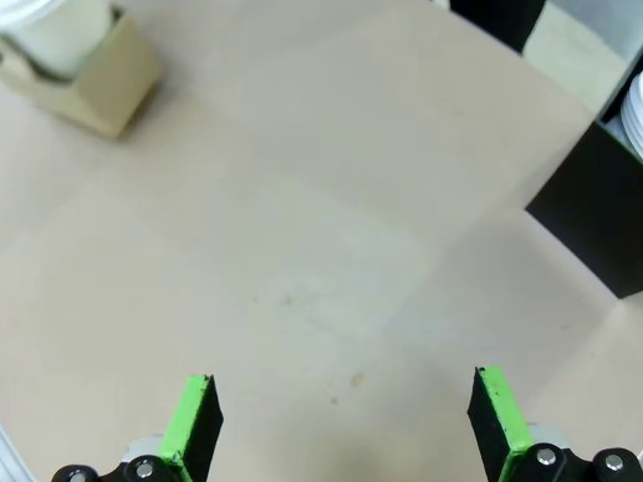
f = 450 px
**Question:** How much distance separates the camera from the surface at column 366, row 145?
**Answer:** 14.4 inches

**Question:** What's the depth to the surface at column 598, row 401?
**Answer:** 11.3 inches

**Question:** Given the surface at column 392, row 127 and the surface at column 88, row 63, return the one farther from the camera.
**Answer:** the surface at column 392, row 127

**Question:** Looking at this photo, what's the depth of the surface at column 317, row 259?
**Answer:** 13.6 inches

